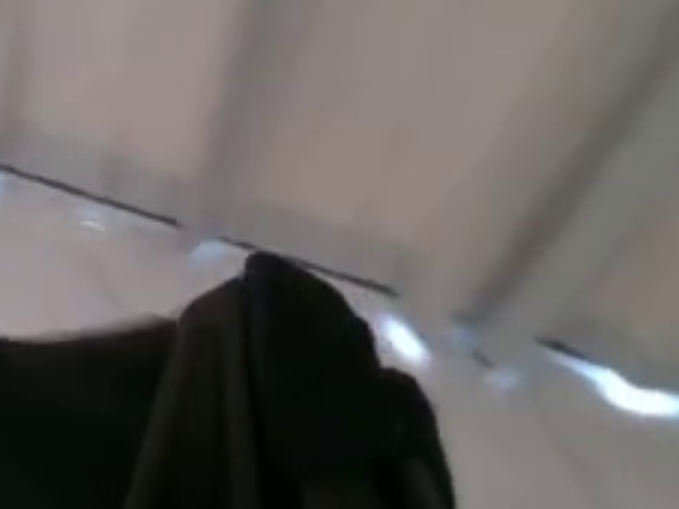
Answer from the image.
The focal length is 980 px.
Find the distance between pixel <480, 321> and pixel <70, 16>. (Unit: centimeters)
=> 81.9 centimeters
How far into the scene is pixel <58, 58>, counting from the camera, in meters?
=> 1.470 meters
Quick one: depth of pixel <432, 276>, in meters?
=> 1.610 meters
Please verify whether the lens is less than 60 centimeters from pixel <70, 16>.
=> no
